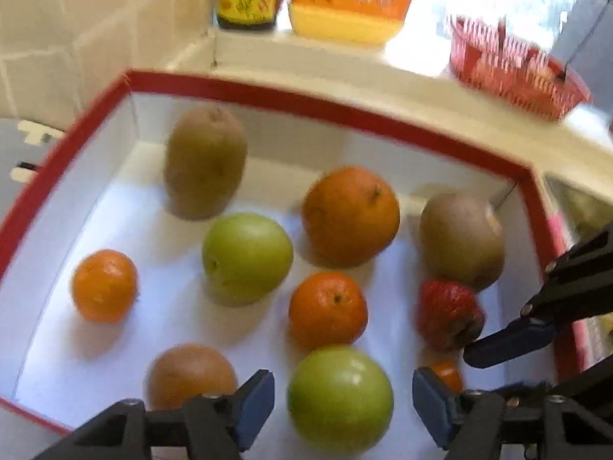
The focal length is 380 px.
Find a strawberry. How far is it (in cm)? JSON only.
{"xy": [449, 313], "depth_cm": 20.0}
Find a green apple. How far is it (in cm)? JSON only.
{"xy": [339, 397], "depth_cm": 13.5}
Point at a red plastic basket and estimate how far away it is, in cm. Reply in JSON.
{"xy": [515, 66], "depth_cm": 36.0}
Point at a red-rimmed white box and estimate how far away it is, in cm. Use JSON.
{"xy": [291, 100], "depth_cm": 22.2}
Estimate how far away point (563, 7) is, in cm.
37.3
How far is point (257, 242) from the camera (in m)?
0.18
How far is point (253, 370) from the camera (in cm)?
19.3
